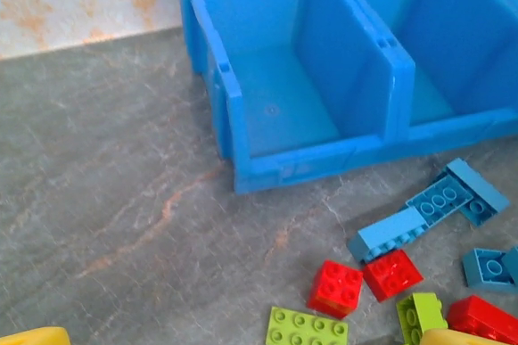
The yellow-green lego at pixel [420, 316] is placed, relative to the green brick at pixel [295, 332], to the right in this shot.
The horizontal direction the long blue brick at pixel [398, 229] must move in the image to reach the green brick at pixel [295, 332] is left.
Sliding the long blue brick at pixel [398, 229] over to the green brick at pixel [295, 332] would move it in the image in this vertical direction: down.
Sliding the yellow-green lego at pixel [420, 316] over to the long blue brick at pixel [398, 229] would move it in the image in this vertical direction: up.
